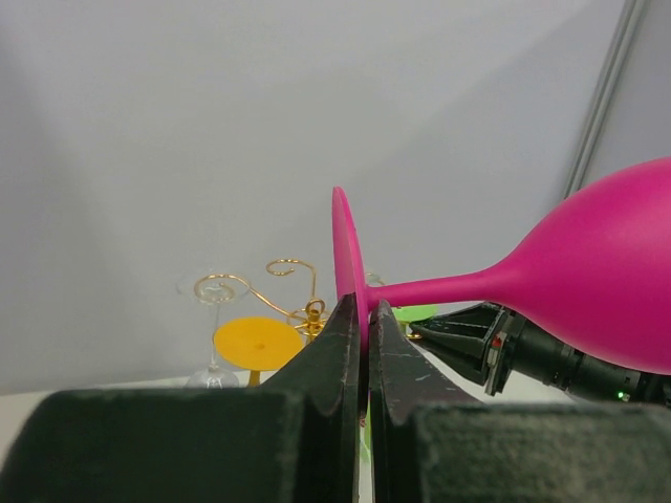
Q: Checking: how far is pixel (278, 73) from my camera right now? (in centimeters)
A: 72.4
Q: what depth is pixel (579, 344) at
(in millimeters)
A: 146
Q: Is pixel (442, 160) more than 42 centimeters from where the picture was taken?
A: Yep
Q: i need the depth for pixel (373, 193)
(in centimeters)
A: 87.2
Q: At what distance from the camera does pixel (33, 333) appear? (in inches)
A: 29.4
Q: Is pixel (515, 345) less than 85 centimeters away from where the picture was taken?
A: Yep
